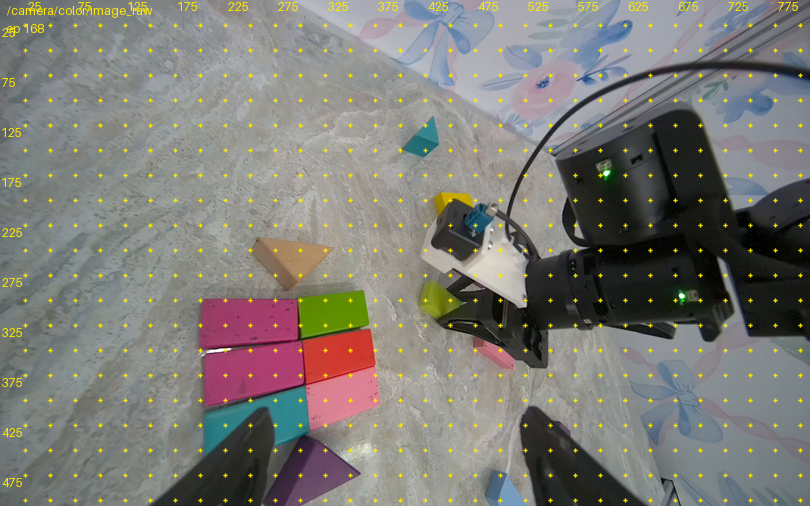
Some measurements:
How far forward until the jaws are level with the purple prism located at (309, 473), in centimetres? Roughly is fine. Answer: 4 cm.
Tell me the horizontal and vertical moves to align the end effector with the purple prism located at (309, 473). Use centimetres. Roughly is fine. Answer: 6 cm left and 10 cm down, roughly.
